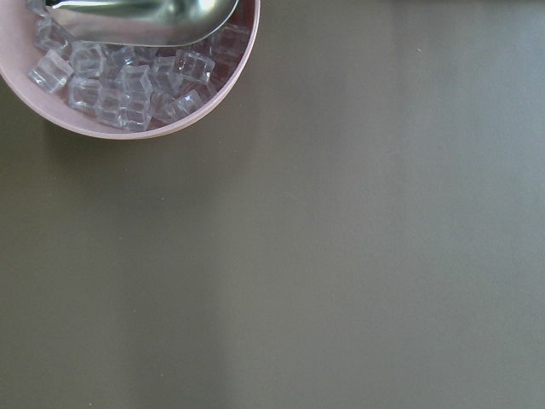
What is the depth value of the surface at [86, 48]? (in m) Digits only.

0.315

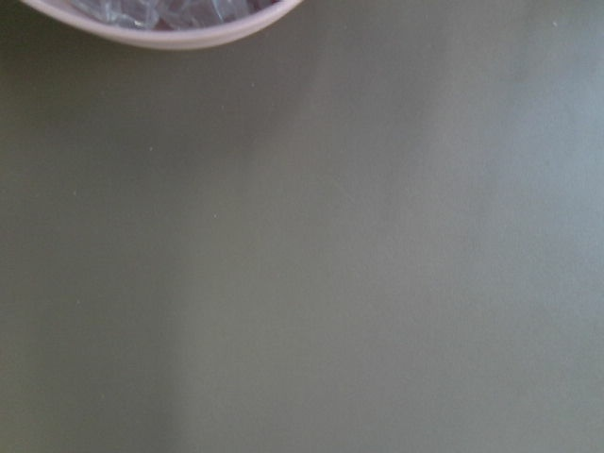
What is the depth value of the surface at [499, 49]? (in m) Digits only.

0.297

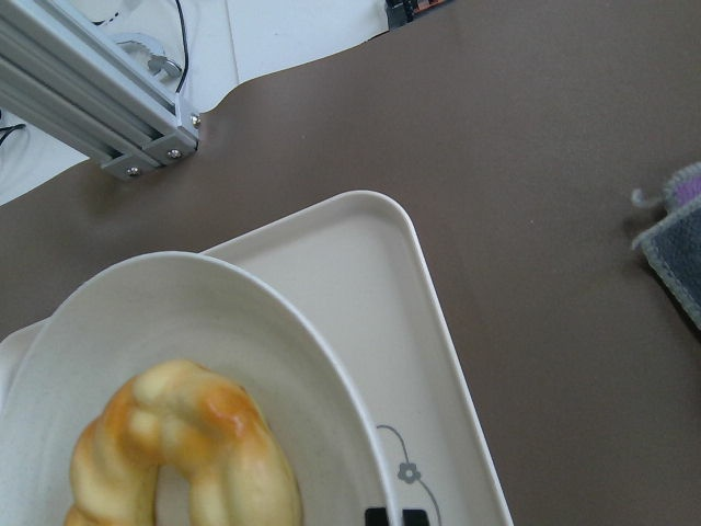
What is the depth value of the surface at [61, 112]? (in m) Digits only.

0.296

